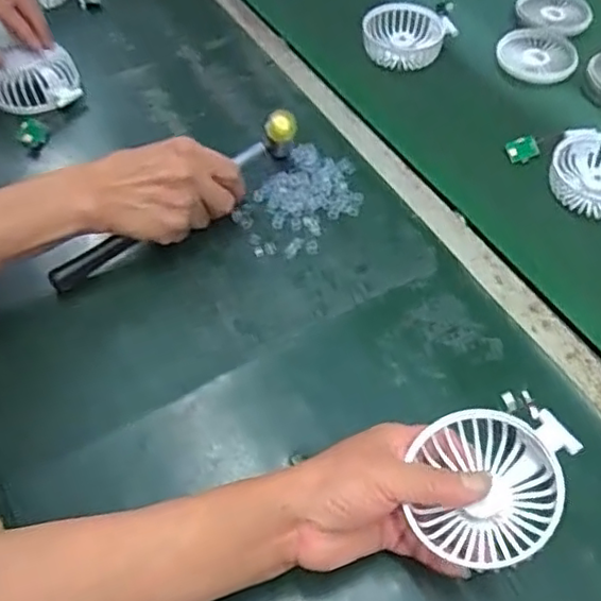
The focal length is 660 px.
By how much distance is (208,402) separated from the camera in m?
0.50

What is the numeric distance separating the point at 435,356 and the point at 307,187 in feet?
0.66

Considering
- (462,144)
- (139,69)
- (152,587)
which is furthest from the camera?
(462,144)

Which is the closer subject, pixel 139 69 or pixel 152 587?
pixel 152 587

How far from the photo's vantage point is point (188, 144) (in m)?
0.52

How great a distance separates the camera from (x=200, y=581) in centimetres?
36.7

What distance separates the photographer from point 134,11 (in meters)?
0.77

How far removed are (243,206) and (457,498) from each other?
33.3 cm

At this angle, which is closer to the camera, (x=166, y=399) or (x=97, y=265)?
(x=166, y=399)

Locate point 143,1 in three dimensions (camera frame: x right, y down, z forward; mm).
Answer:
(-180, -345, 782)

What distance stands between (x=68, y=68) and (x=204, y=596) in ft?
1.76

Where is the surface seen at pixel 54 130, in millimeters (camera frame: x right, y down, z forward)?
(-236, -164, 657)

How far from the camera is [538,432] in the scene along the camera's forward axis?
37.8 centimetres

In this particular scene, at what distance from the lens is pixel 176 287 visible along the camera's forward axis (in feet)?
1.81

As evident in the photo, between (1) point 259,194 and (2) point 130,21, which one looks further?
(2) point 130,21

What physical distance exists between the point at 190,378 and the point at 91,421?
0.249 ft

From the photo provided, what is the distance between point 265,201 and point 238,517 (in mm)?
311

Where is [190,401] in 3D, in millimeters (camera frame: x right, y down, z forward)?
(-82, 76, 499)

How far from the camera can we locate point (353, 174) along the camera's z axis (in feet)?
2.02

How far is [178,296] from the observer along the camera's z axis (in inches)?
21.36

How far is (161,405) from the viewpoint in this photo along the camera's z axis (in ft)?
1.64

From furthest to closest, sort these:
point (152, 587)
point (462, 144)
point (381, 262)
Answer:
point (462, 144) > point (381, 262) > point (152, 587)

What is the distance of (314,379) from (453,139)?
460 millimetres
